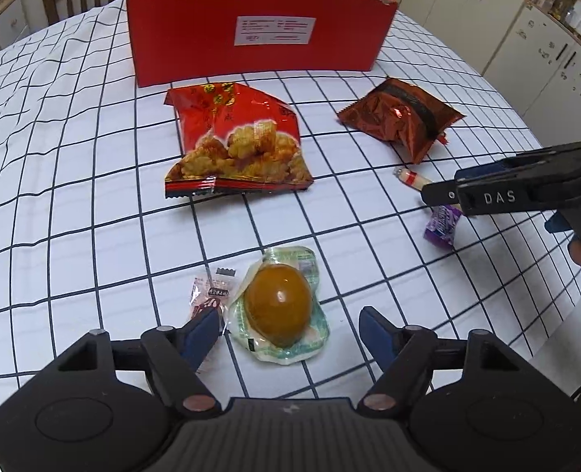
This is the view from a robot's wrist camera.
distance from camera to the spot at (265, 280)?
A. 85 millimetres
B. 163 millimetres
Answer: B. 163 millimetres
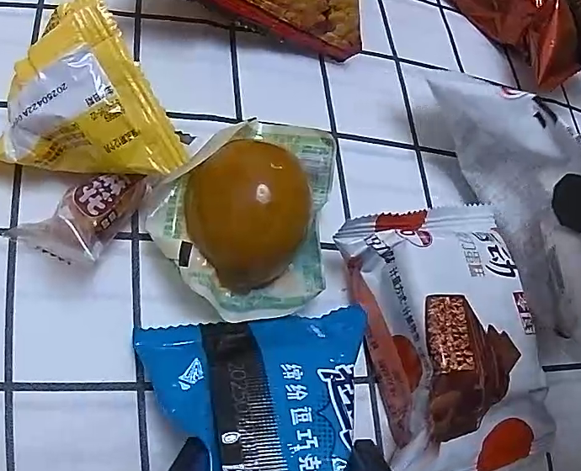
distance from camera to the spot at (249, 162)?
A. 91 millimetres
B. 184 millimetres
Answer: B. 184 millimetres
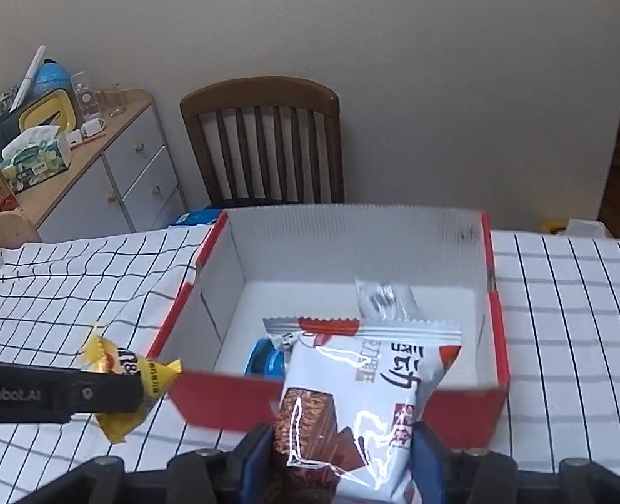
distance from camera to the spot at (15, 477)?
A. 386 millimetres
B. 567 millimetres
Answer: A. 386 millimetres
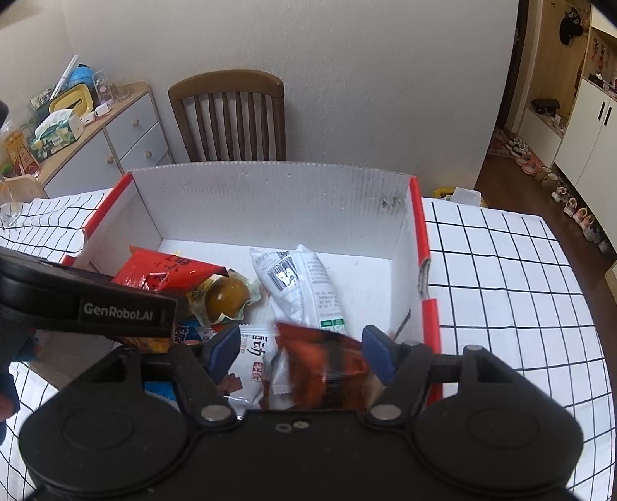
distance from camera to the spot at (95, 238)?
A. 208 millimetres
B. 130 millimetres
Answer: A. 208 millimetres
